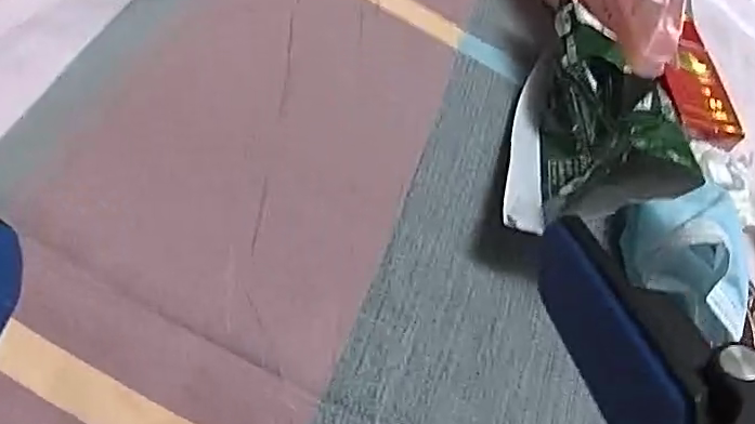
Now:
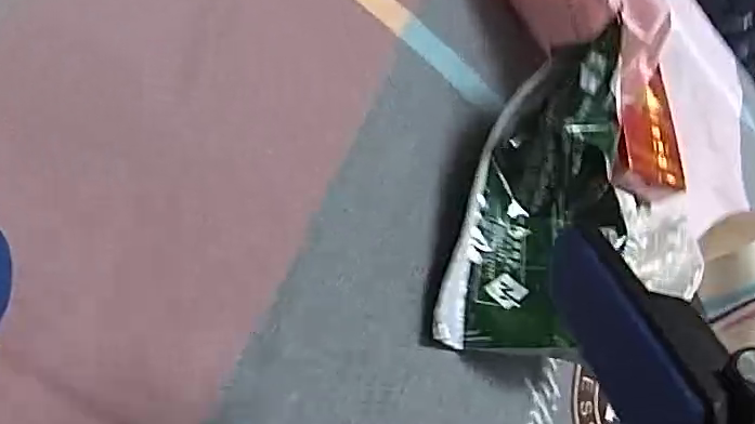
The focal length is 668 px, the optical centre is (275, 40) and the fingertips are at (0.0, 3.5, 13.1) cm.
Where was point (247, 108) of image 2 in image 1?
[337, 117]
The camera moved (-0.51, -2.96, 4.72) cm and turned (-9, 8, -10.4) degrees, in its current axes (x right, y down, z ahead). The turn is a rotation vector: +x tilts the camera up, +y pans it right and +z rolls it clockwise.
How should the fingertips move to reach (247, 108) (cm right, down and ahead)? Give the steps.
Match in image 1: (337, 117)
Lens distortion: small
With the camera's turn undone = (337, 117) rotated by (9, -8, 10.4) degrees = (238, 13)
Parallax in y = 13 − 108 = -95 px
Pixels from centre = 13 − 40 = -27 px
Depth = (focal length × move down − pixels from centre × move ahead) / parallax = (668 × (-2.96) − (-27) × 4.72) / (-95) = (-1977.28 − (-127.44)) / (-95) = -1849.84 / (-95) = 19.5 cm
Right of the camera = (x − centre x) × depth / focal length = (247 − 275) × 19.5 / 668 = -0.8 cm
Down from the camera = (y − centre y) × depth / focal length = (108 − 40) × 19.5 / 668 = 2.0 cm
Offset = (right, down, depth) − fingertips = (-0.8, 2.0, 19.5) − (0.0, 3.5, 13.1) = (-0.8, -1.5, 6.4) cm
Between the fingers? no
